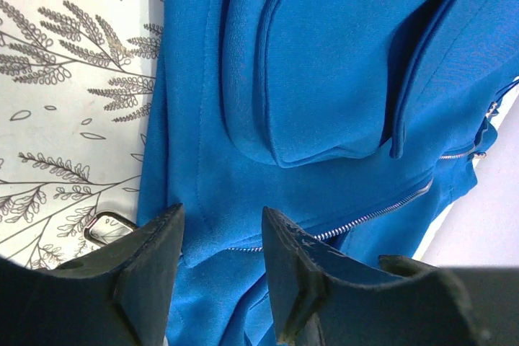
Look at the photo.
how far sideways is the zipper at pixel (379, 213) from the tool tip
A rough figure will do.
0.11 metres to the right.
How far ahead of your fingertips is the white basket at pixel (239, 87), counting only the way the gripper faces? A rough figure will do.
No white basket in this image.
